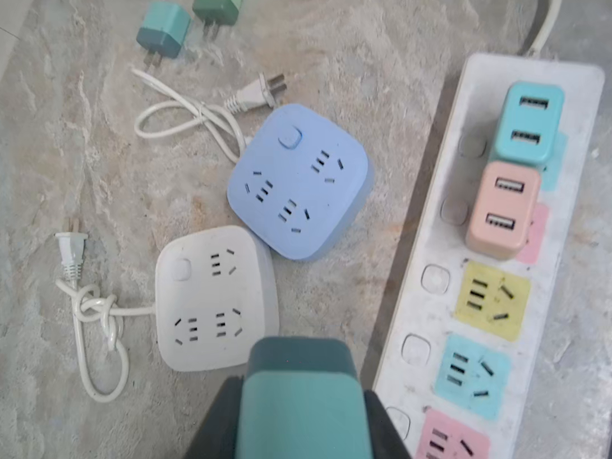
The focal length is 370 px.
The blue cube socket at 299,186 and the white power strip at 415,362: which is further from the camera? blue cube socket
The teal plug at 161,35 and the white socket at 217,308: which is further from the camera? teal plug
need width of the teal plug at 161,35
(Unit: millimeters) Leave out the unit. 44
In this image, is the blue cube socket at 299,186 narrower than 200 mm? Yes
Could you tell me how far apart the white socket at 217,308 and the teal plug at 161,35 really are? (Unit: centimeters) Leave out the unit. 26.0
